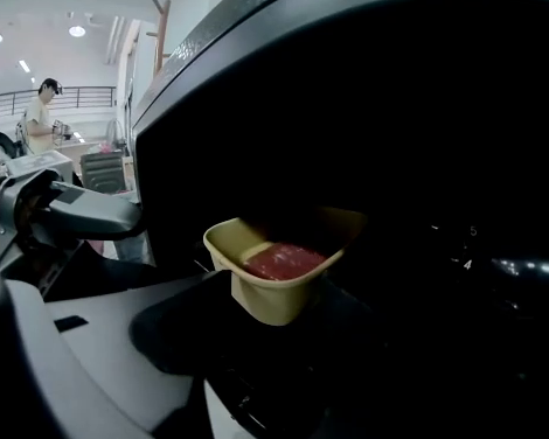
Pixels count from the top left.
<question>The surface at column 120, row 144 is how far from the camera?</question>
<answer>I'd say 207.0cm.</answer>
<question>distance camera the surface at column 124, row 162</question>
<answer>Maybe 156.3cm.</answer>
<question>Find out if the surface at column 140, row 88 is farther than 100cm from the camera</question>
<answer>yes</answer>
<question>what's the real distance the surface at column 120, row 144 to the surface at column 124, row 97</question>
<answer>It's about 356.6cm.</answer>
